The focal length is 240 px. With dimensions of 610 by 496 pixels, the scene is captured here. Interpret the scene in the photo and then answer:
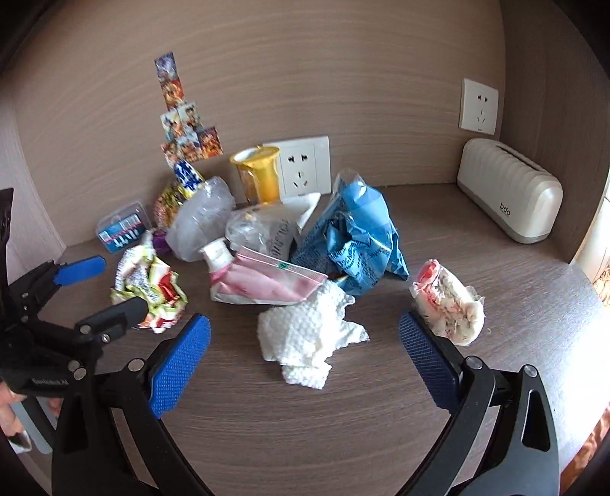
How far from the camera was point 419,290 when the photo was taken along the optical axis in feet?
0.460

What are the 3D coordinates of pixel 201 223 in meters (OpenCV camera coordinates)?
(-0.099, -0.027, 0.210)

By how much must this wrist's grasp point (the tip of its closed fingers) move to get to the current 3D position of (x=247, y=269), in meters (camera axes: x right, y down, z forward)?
(-0.033, -0.026, -0.002)

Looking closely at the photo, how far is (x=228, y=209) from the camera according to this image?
232 mm

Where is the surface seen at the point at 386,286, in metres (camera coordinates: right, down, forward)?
(0.073, 0.032, 0.198)

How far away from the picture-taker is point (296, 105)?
0.814 feet

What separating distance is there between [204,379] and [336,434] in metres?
0.102

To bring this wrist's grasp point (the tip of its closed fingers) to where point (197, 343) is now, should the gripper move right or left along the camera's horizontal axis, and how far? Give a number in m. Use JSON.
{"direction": "left", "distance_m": 0.050}

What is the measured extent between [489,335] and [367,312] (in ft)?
0.374

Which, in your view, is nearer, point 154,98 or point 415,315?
point 415,315

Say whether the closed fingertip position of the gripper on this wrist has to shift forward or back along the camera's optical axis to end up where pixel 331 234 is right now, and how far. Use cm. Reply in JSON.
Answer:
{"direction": "forward", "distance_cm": 3.4}

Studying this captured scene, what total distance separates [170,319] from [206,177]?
208 millimetres

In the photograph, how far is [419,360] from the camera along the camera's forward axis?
0.277ft

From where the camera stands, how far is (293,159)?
0.288 m

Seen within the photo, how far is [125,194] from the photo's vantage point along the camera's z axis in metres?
0.289

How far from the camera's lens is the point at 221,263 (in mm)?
205

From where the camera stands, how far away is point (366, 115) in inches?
10.27

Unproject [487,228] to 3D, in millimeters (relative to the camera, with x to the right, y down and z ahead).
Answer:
(244, -29, 240)

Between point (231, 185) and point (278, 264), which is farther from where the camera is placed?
point (231, 185)

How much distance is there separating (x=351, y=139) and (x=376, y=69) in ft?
0.347

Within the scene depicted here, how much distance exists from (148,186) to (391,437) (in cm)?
40.7

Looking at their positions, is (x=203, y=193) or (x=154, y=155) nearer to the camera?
(x=203, y=193)

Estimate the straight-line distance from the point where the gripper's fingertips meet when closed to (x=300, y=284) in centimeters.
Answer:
1.8

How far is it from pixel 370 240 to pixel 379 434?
0.131 meters

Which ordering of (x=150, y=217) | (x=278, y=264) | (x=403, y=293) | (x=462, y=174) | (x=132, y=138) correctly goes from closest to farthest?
(x=278, y=264)
(x=403, y=293)
(x=132, y=138)
(x=462, y=174)
(x=150, y=217)

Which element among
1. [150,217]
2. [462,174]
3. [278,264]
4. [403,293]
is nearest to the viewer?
[278,264]

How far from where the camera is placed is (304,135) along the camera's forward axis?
276mm
